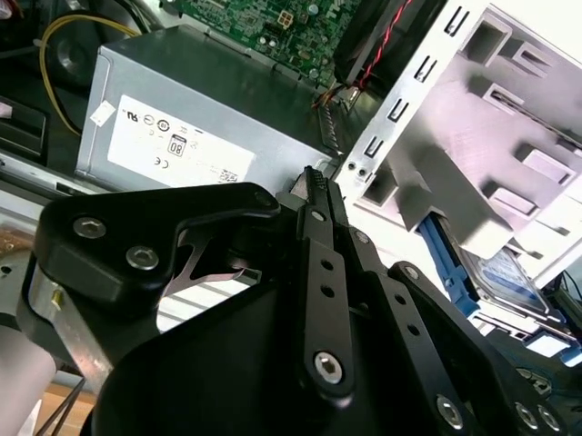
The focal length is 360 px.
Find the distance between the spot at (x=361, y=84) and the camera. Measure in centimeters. Depth: 18.9 cm.
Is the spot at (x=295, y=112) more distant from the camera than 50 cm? no
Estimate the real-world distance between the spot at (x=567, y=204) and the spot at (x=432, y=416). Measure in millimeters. Roughly 439 mm.
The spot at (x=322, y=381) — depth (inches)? The camera is 2.4 in from the spot at (x=322, y=381).
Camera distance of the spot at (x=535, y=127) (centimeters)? I'd say 34.2 cm.
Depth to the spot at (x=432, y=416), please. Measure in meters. I'd say 0.063 m.
